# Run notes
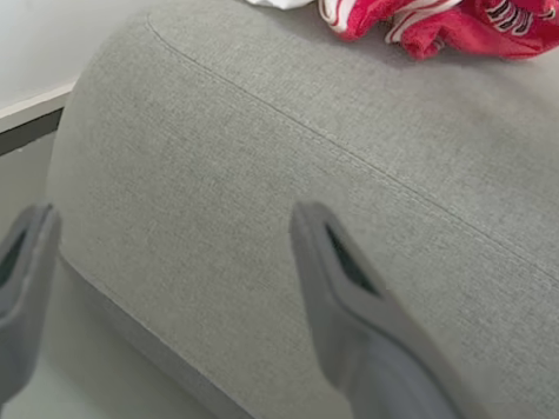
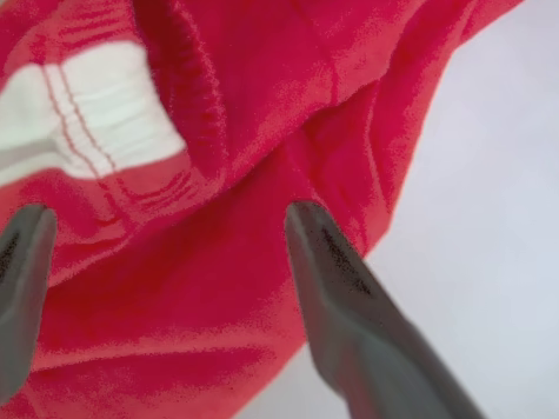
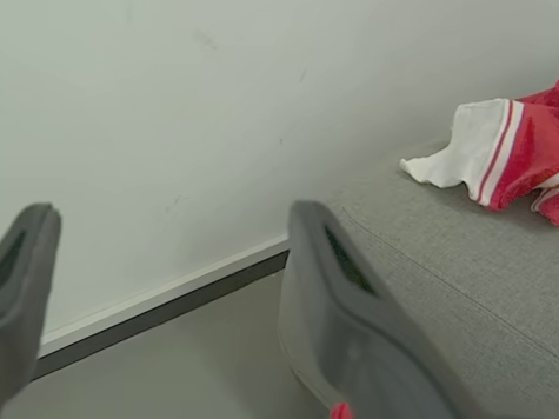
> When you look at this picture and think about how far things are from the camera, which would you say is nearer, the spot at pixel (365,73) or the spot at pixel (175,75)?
the spot at pixel (175,75)
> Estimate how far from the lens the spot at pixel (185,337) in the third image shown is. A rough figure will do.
877 millimeters
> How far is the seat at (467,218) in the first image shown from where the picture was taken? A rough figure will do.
363 millimeters
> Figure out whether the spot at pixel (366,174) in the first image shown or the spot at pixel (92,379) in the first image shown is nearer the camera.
the spot at pixel (366,174) in the first image shown
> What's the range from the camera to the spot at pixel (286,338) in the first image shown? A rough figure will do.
406 millimeters
